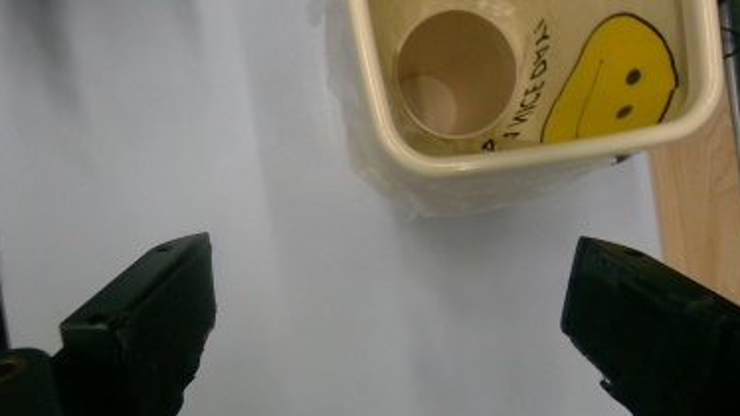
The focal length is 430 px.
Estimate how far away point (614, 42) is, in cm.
23.3
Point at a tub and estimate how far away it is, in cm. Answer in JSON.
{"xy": [442, 167], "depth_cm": 17.8}
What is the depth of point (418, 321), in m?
0.329
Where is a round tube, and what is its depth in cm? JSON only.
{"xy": [456, 76], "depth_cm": 30.1}
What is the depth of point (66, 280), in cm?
31.1
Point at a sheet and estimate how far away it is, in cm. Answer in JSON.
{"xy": [363, 327], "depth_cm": 32.6}
